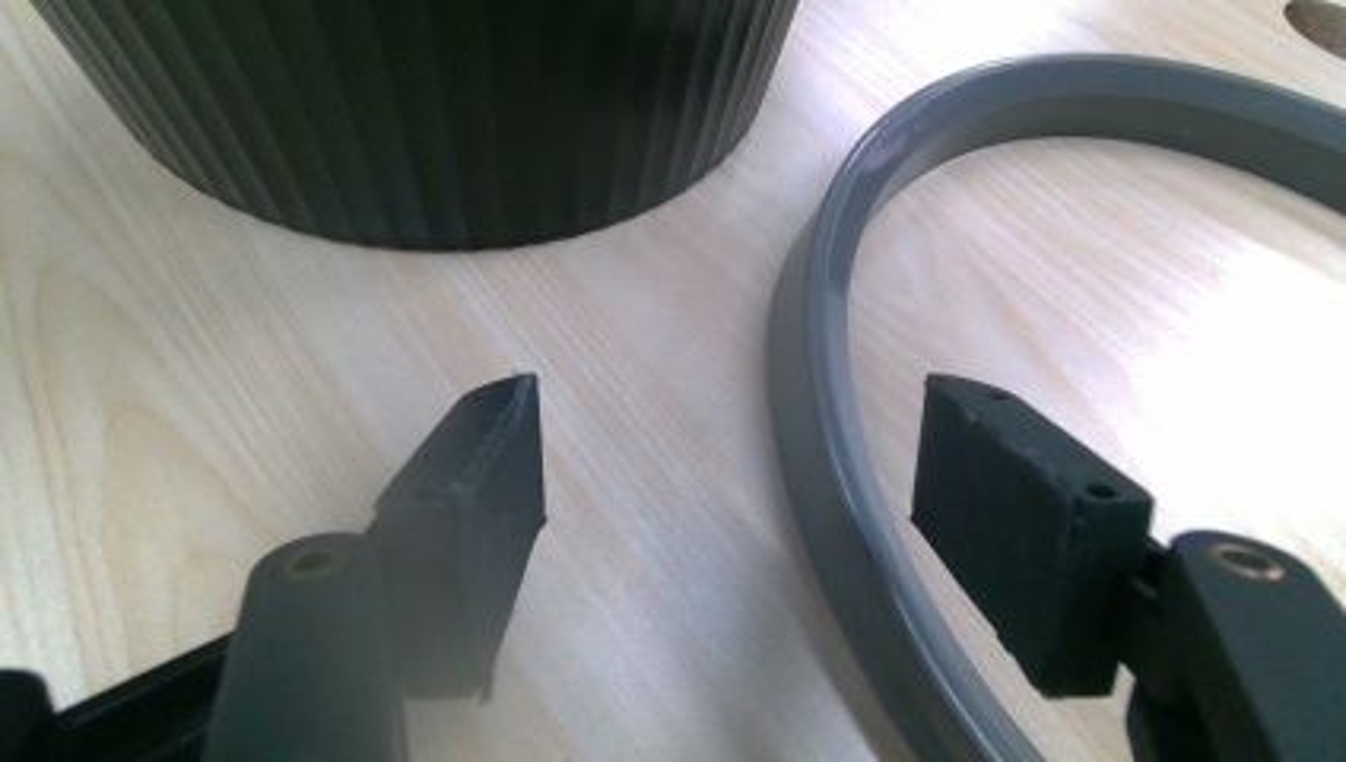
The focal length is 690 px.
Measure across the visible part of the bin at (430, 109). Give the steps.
Physical size ≈ 15.3 cm
Opposite edges: (125, 125), (747, 125)
Apparent size = 747 - 125 = 622 px
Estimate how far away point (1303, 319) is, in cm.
19.7
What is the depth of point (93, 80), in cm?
15.5
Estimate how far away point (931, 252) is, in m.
0.19
